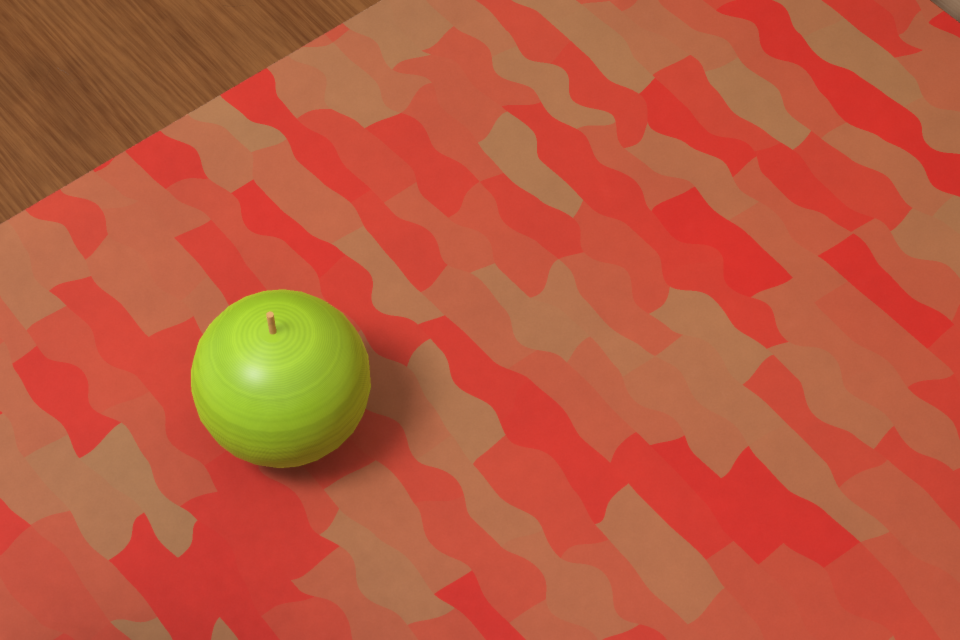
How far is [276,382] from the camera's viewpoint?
0.70 meters

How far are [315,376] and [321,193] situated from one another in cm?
13.3

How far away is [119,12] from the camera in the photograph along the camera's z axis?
6.644 feet

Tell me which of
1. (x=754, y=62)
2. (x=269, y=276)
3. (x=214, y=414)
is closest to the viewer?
(x=214, y=414)

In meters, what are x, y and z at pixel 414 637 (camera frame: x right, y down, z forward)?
(-0.022, 0.108, 0.700)

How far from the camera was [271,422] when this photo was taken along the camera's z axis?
69.9 cm

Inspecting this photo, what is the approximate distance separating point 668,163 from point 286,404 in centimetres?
20.7

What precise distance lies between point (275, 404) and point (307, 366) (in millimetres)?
17

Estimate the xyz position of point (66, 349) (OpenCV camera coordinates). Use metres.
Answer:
(-0.155, 0.011, 0.772)

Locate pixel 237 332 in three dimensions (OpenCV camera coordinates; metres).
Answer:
(-0.083, 0.004, 0.705)

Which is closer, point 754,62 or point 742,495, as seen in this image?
point 742,495

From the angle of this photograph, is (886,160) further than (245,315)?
Yes

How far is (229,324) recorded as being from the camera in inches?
27.95

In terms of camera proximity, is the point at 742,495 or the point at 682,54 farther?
the point at 682,54

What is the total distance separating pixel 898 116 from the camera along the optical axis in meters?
0.83

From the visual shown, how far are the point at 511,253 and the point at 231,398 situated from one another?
14.5 cm

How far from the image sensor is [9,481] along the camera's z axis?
0.74m

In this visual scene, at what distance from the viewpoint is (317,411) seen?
702 millimetres

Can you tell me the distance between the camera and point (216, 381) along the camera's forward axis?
0.70 metres

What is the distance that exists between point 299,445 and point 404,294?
99mm

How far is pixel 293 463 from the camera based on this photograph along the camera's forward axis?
0.72 m

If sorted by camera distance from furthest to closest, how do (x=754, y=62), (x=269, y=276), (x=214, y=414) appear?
(x=754, y=62) > (x=269, y=276) > (x=214, y=414)

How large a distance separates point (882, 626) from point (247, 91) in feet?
1.11
